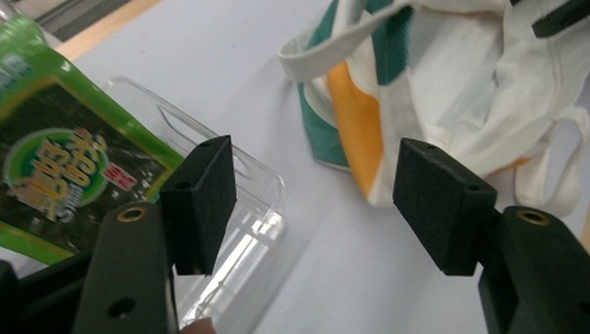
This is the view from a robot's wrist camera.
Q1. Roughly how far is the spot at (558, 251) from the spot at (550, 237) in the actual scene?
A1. 0.5cm

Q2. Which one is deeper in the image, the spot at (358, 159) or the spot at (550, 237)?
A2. the spot at (358, 159)

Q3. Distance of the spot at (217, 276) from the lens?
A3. 22.4cm

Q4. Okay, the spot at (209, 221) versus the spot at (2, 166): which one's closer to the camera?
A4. the spot at (209, 221)

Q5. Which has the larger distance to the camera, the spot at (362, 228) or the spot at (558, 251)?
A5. the spot at (362, 228)

